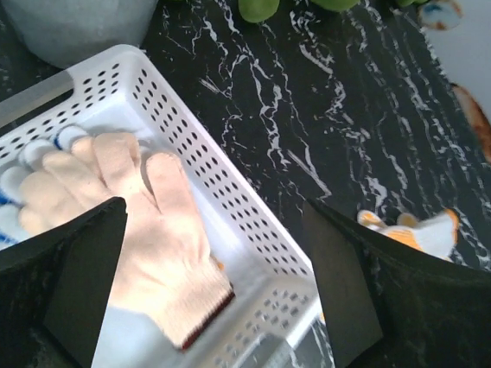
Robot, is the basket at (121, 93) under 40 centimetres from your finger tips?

yep

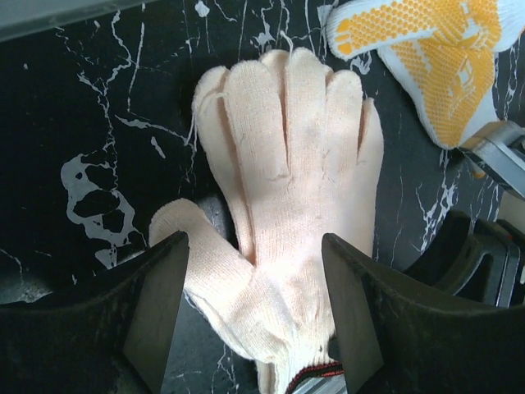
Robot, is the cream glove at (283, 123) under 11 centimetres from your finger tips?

yep

